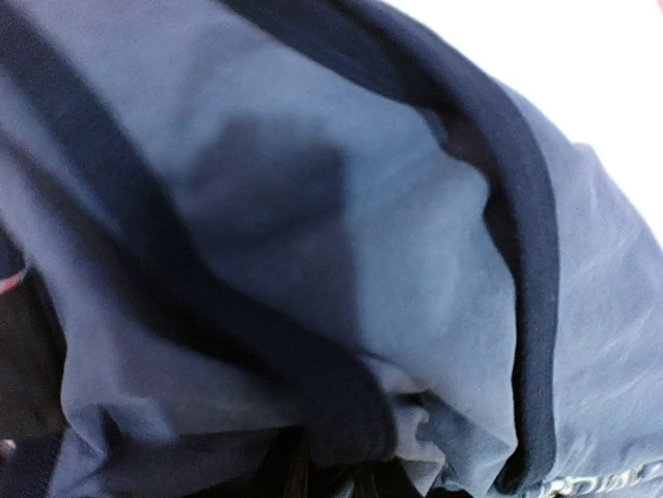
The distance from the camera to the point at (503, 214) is 11.9 centimeters.
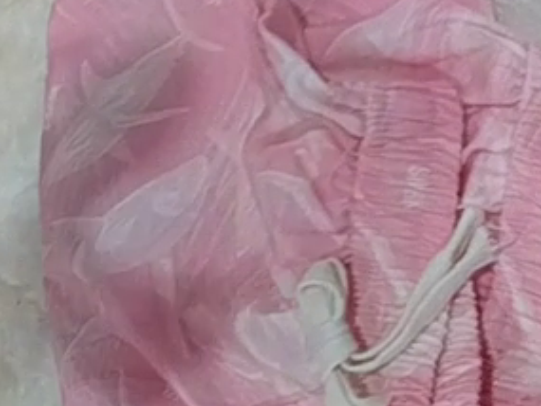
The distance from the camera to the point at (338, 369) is 22.7 centimeters.
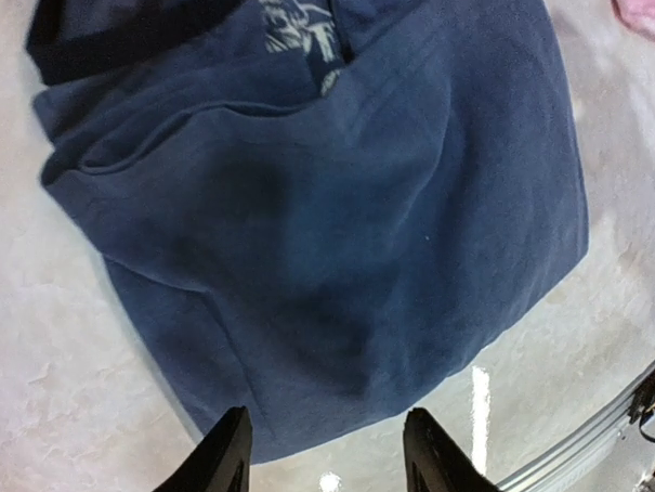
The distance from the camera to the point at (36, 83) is 12.6 centimeters.
